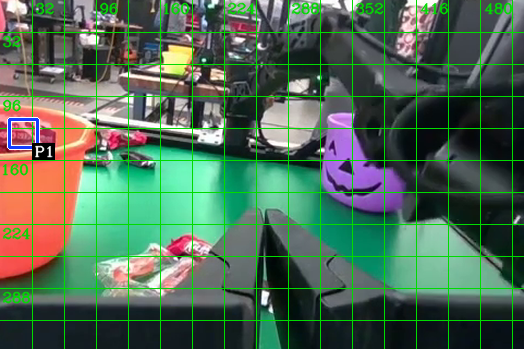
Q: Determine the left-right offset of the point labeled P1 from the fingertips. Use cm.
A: 24.3 cm to the left
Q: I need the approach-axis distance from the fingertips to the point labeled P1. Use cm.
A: 27.6 cm
